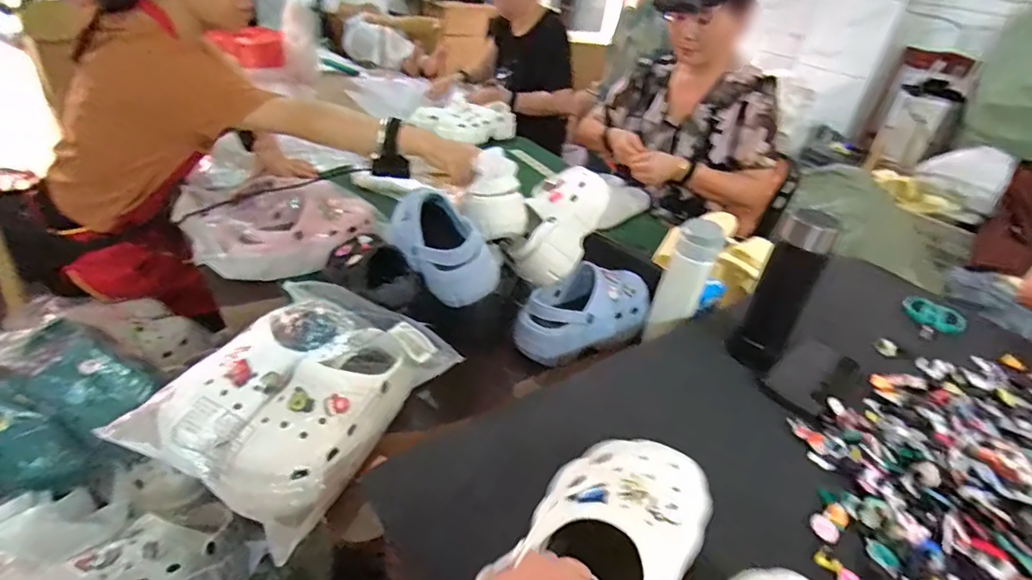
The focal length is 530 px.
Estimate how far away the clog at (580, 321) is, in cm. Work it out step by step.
Endpoints: (512, 338), (649, 289)
Real size ≈ 23.7 cm
Apparent size = √((649 − 512)² + (338 − 289)²) = 145 px
Depth = focal length × real size ÷ apparent size = 530 × 23.7 ÷ 145 = 86.6 cm
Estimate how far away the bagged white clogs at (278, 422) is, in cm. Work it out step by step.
Endpoints: (97, 434), (461, 358)
Real size ≈ 44.5 cm
Apparent size = √((461 − 97)² + (434 − 358)²) = 372 px
Depth = focal length × real size ÷ apparent size = 530 × 44.5 ÷ 372 = 63.4 cm
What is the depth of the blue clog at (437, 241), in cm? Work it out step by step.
Endpoints: (403, 196), (483, 298)
Real size ≈ 19.6 cm
Apparent size = √((483 − 403)² + (298 − 196)²) = 130 px
Depth = focal length × real size ÷ apparent size = 530 × 19.6 ÷ 130 = 79.9 cm
